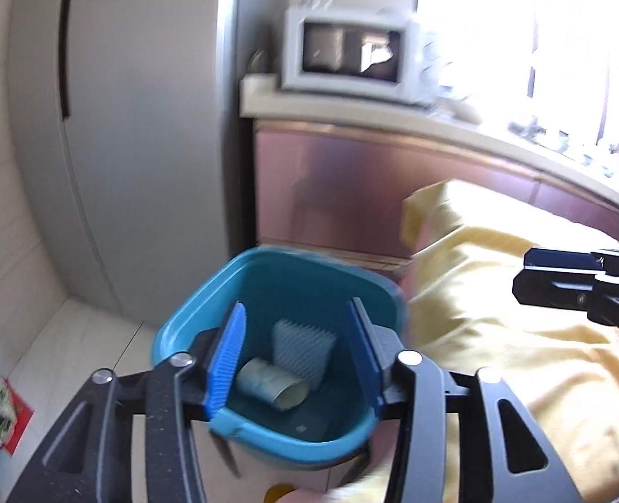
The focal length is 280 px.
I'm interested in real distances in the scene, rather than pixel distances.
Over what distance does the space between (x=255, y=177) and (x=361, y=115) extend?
29.8cm

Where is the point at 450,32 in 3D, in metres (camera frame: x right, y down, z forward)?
(0.634, -0.924, 0.791)

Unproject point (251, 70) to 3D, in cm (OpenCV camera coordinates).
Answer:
(-13.5, -43.5, 55.2)

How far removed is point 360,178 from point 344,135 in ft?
0.337

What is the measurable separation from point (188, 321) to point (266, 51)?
2.398 ft

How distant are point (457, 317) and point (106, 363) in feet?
3.678

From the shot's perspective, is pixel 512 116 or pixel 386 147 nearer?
pixel 386 147

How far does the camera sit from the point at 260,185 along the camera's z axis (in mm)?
637

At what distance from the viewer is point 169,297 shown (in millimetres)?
781

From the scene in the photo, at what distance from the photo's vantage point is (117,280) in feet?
2.577

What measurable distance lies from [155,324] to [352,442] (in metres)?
0.975

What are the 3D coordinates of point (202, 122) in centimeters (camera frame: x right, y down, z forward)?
(-20.7, -24.9, 46.5)

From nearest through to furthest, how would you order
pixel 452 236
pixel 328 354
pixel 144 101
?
1. pixel 452 236
2. pixel 328 354
3. pixel 144 101

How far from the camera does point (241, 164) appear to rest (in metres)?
0.630

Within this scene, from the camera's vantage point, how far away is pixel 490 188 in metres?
0.554

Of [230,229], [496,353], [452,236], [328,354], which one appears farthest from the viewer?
[230,229]

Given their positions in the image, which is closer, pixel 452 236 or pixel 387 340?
pixel 387 340

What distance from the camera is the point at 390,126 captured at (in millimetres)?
516

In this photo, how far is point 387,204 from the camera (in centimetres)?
62.2

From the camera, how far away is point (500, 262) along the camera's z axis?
0.736 ft

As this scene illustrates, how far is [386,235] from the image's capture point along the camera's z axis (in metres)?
0.671

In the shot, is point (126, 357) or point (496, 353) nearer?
point (496, 353)

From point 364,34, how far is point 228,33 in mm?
371
